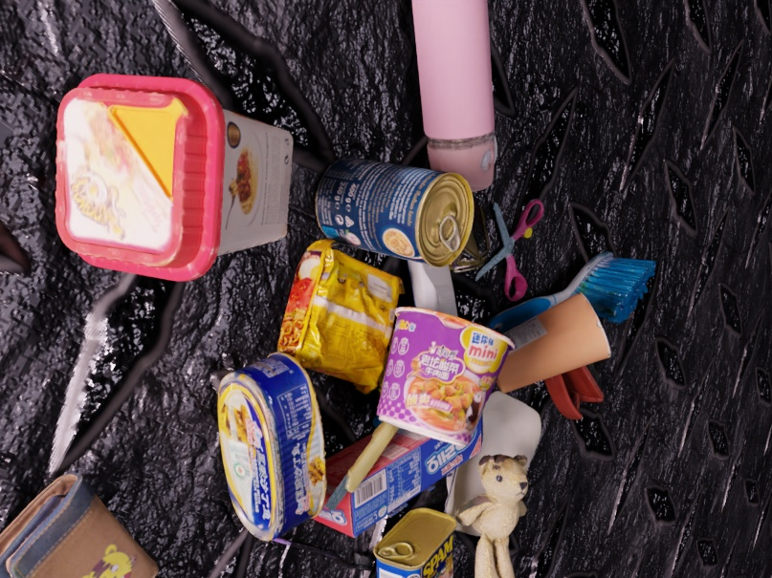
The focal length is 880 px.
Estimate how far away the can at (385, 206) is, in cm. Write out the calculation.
Opposite edges: (315, 198), (473, 224)
Actual span parallel to the image plane ~ 13.1 cm
Span in pixels = sqrt((473 - 315)**2 + (224 - 198)**2) = 160 px
Distance from the camera = focal length * actual span / span in pixels = 880 * 13.1 / 160 = 72.0 cm
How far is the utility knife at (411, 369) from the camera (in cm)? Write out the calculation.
Opposite edges: (423, 312), (423, 434)
Actual span parallel to the image plane ~ 12.4 cm
Span in pixels = 434 - 312 = 122 px
Distance from the camera = focal length * actual span / span in pixels = 880 * 12.4 / 122 = 89.4 cm
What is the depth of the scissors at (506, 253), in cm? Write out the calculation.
Opposite edges: (534, 199), (511, 301)
Actual span parallel to the image plane ~ 11.6 cm
Span in pixels = sqrt((534 - 511)**2 + (301 - 199)**2) = 105 px
Distance from the camera = focal length * actual span / span in pixels = 880 * 11.6 / 105 = 97.2 cm
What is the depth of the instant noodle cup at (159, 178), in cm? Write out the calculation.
Opposite edges: (55, 176), (290, 176)
Actual span parallel to the image plane ~ 15.0 cm
Span in pixels = 290 - 55 = 235 px
Distance from the camera = focal length * actual span / span in pixels = 880 * 15.0 / 235 = 56.2 cm
